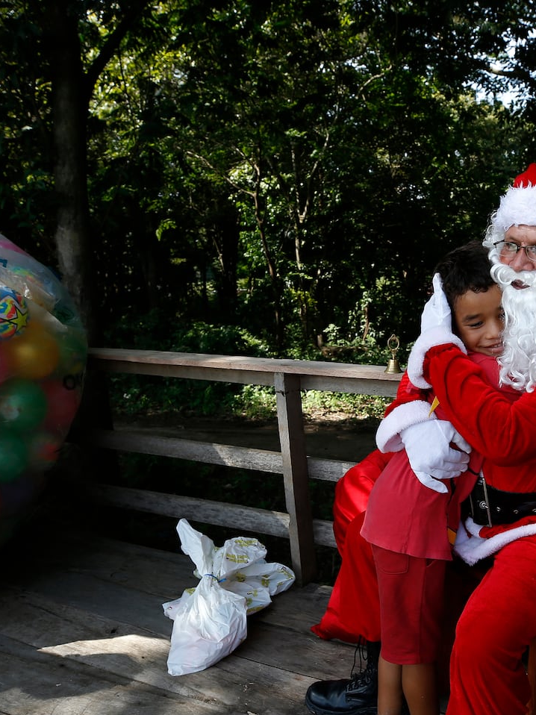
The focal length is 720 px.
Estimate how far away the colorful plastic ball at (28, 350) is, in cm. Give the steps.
Endpoints: (11, 370), (54, 337)
True span: about 19.4 cm
Span in pixels = sqrt((54 - 11)^2 + (370 - 337)^2) = 54 px
Distance = focal length * true span / span in pixels = 720 * 19.4 / 54 = 258.7 cm
